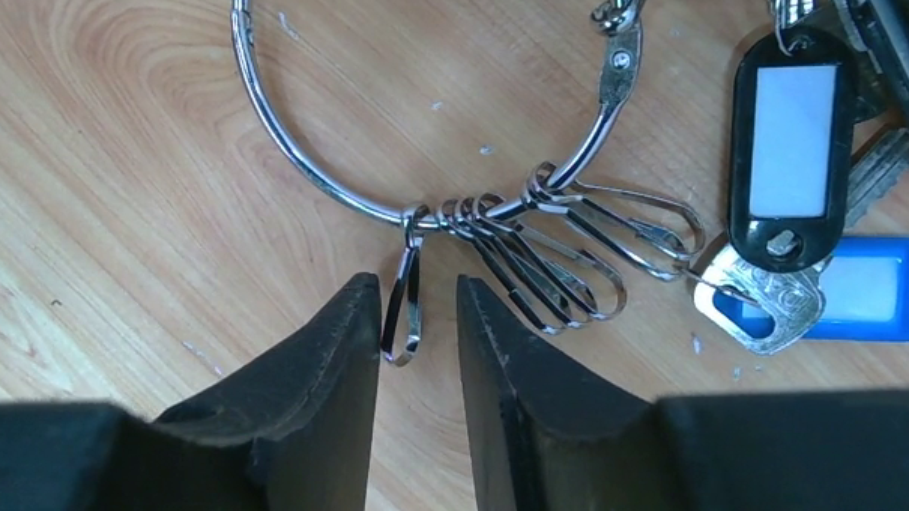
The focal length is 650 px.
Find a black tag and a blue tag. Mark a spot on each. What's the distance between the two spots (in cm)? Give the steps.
Black tag: pixel (794, 89), depth ≈ 12.4 cm
Blue tag: pixel (891, 283), depth ≈ 13.2 cm
Gap in the image plane ≈ 4.6 cm
Depth gap = 13.2 - 12.4 = 0.8 cm
Total distance = sqrt(gap in the image plane^2 + depth gap^2) = sqrt(4.6^2 + 0.8^2) = 4.7 cm
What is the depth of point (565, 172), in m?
0.14
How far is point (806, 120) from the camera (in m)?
0.12
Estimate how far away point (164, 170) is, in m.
0.16
